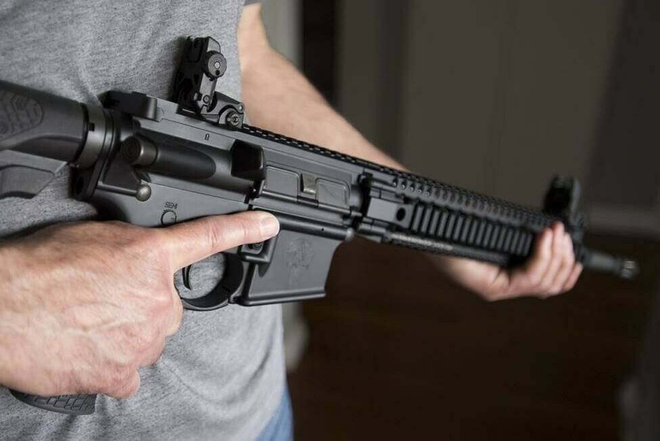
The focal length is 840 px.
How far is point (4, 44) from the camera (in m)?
0.51
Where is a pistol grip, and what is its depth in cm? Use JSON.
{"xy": [61, 402], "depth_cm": 53.7}
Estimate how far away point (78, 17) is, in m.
0.53
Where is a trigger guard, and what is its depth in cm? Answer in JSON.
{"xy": [222, 287], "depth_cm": 63.6}
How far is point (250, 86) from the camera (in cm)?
75.5
